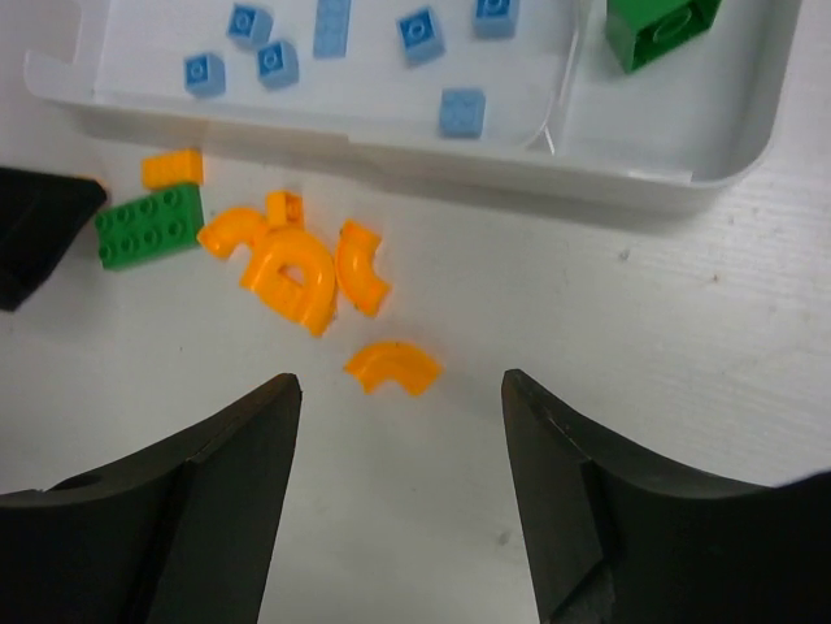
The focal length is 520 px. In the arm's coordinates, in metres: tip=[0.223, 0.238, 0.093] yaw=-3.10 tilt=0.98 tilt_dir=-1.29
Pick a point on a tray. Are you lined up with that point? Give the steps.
Tray: at (658, 137)
Where the gripper would land, going straight down: (464, 371)
Gap right in the image ≈ 0.079 m
Gap up in the image ≈ 0.088 m
Image right, in the arm's axes = (cos(yaw), sin(yaw)) = (cos(-3.10), sin(-3.10)) = (-0.999, -0.042)
Image up, in the arm's axes = (-sin(yaw), cos(yaw)) = (0.042, -0.999)
Move = gap right · image right + gap up · image up = 0.079 · (-0.999, -0.042) + 0.088 · (0.042, -0.999) = (-0.075, -0.091) m
Goal = tip + move = (0.223, 0.238) + (-0.075, -0.091) = (0.148, 0.147) m
Distance to move = √((-0.075)² + (-0.091)²) = 0.118 m
Lined up (within 0.02 m)? 0.118 ≥ 0.02, so no
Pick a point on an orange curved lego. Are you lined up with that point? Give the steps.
Orange curved lego: at (379, 363)
Where the gripper would land, going straight down: (464, 371)
Gap right in the image ≈ -0.036 m
Gap up in the image ≈ 0.004 m
Image right, in the arm's axes = (cos(yaw), sin(yaw)) = (cos(-3.10), sin(-3.10)) = (-0.999, -0.042)
Image up, in the arm's axes = (-sin(yaw), cos(yaw)) = (0.042, -0.999)
Move = gap right · image right + gap up · image up = -0.036 · (-0.999, -0.042) + 0.004 · (0.042, -0.999) = (0.036, -0.002) m
Goal = tip + move = (0.223, 0.238) + (0.036, -0.002) = (0.259, 0.236) m
Distance to move = √(0.036² + (-0.002)²) = 0.036 m
Lined up (within 0.02 m)? 0.036 ≥ 0.02, so no
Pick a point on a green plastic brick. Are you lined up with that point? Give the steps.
Green plastic brick: at (153, 226)
Where the gripper would land, going straight down: (464, 371)
Gap right in the image ≈ -0.158 m
Gap up in the image ≈ 0.074 m
Image right, in the arm's axes = (cos(yaw), sin(yaw)) = (cos(-3.10), sin(-3.10)) = (-0.999, -0.042)
Image up, in the arm's axes = (-sin(yaw), cos(yaw)) = (0.042, -0.999)
Move = gap right · image right + gap up · image up = -0.158 · (-0.999, -0.042) + 0.074 · (0.042, -0.999) = (0.161, -0.067) m
Goal = tip + move = (0.223, 0.238) + (0.161, -0.067) = (0.384, 0.171) m
Distance to move = √(0.161² + (-0.067)²) = 0.174 m
Lined up (within 0.02 m)? 0.174 ≥ 0.02, so no
